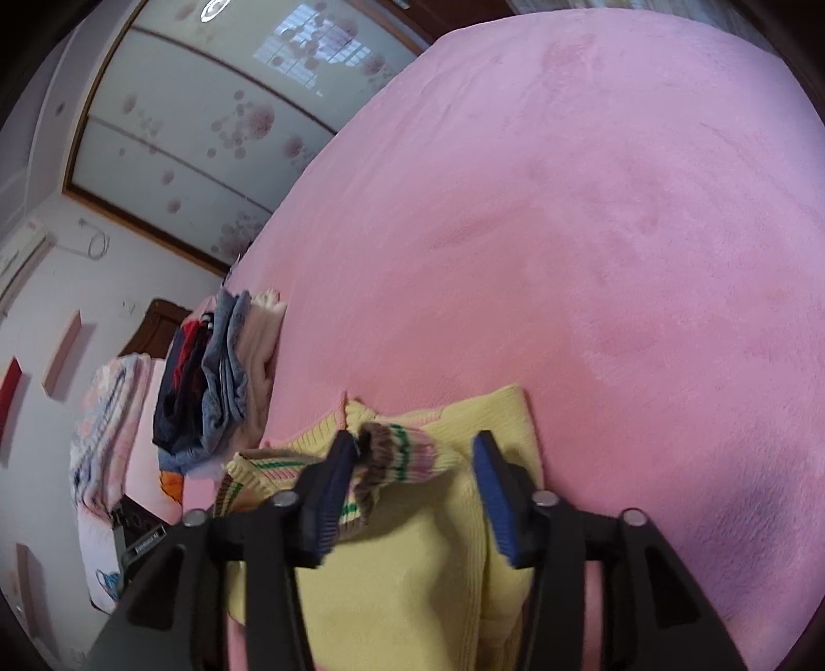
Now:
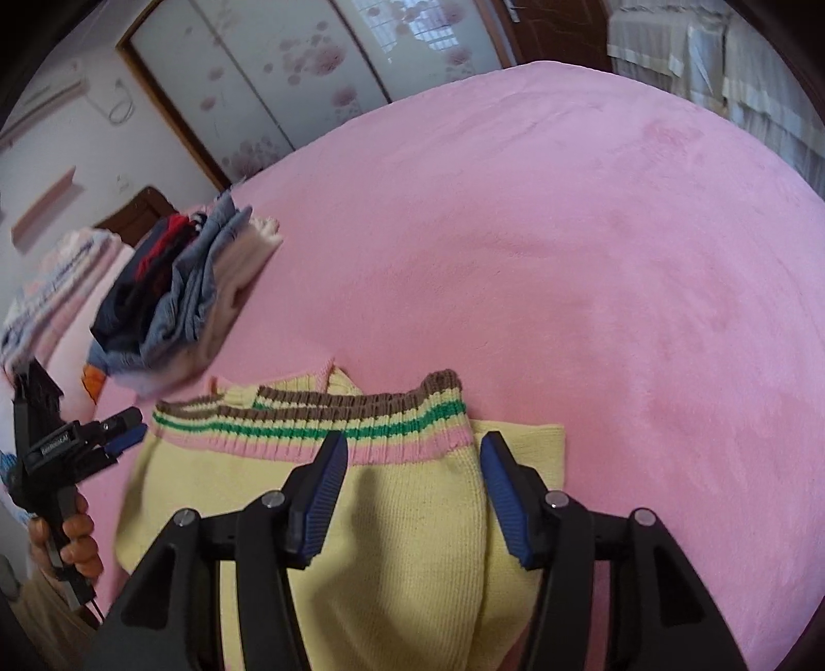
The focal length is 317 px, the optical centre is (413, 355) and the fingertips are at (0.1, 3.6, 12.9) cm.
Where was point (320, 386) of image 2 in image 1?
[341, 418]
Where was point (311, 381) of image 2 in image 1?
[336, 416]
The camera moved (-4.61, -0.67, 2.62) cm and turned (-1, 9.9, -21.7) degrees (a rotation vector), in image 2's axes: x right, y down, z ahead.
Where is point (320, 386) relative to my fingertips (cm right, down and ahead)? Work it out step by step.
Match in image 1: (341, 418)
Lens distortion: small
Corrected for the turn = (341, 418) rotated by (1, -9.9, 21.7) degrees = (263, 373)
Parallax in x = 263 − 320 = -57 px
Pixels from centre = 263 − 413 = -150 px
Depth = (focal length × move right − pixels from centre × move ahead) / parallax = (317 × (-4.61) − (-150) × 2.62) / (-57) = (-1461.37 − (-393)) / (-57) = -1068.37 / (-57) = 18.7 cm
Right of the camera ≈ -5.7 cm
Down from the camera ≈ 1.9 cm
Offset = (right, down, depth) − fingertips = (-5.7, 1.9, 18.7) − (0.1, 3.6, 12.9) = (-5.8, -1.7, 5.8) cm
Between the fingers? no
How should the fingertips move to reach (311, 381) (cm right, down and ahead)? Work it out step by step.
Match in image 1: (336, 416)
Lens distortion: small
Corrected for the turn = (336, 416) rotated by (1, -9.9, 21.7) degrees = (259, 369)
Parallax in x = 259 − 311 = -52 px
Pixels from centre = 259 − 413 = -154 px
Depth = (focal length × move right − pixels from centre × move ahead) / parallax = (317 × (-4.61) − (-154) × 2.62) / (-52) = (-1461.37 − (-403.48)) / (-52) = -1057.89 / (-52) = 20.3 cm
Right of the camera ≈ -6.9 cm
Down from the camera ≈ 1.7 cm
Offset = (right, down, depth) − fingertips = (-6.9, 1.7, 20.3) − (0.1, 3.6, 12.9) = (-7.0, -1.9, 7.4) cm
Between the fingers? no
